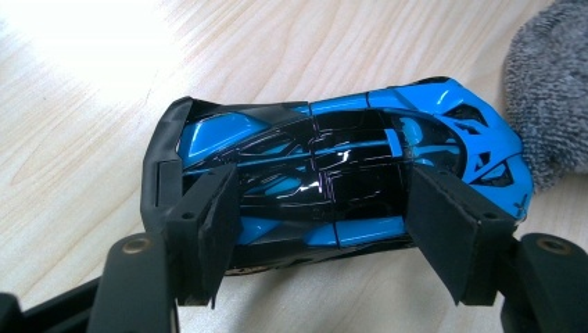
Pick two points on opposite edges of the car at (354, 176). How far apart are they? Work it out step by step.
Actual size ≈ 6.4 cm
Opposite edges: (348, 96), (360, 253)
Size in the image = √((360 - 348)² + (253 - 96)²) = 157 px
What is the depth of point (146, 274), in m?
0.057
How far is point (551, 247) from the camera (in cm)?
6.1
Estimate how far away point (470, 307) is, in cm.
11.5
